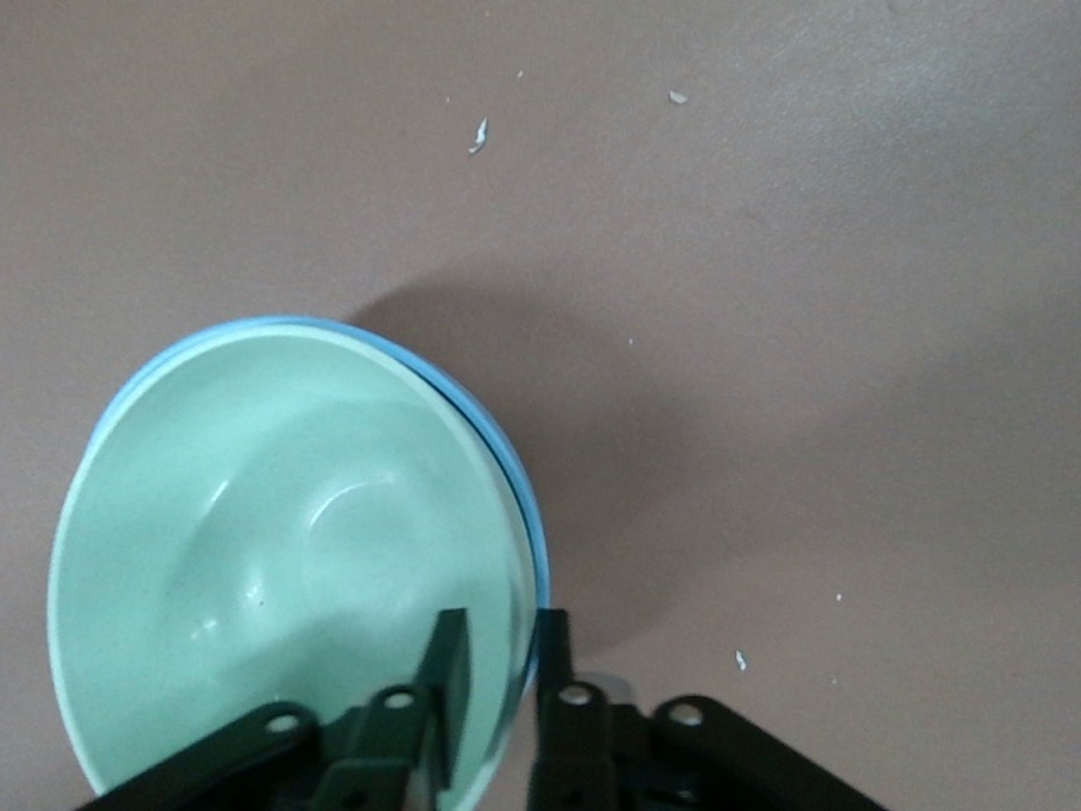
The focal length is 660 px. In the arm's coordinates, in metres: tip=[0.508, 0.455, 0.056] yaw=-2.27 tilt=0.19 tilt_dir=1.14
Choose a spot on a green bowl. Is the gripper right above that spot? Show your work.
Green bowl: pixel (271, 539)
Spot straight below the gripper: (501, 646)
Offset right in the picture ≈ -0.081 m
Offset up in the picture ≈ 0.013 m
Picture right, in the arm's axes = (cos(yaw), sin(yaw)) = (cos(-2.27), sin(-2.27)) = (-0.644, -0.765)
Picture up, in the arm's axes = (-sin(yaw), cos(yaw)) = (0.765, -0.644)
Move = offset right * picture right + offset up * picture up = -0.081 * (-0.644, -0.765) + 0.013 * (0.765, -0.644) = (0.062, 0.054) m
Target = tip + move = (0.508, 0.455) + (0.062, 0.054) = (0.570, 0.509) m
Length of the move = sqrt(0.062^2 + 0.054^2) = 0.082 m
Lined up (within 0.02 m)? 0.082 >= 0.02, so no
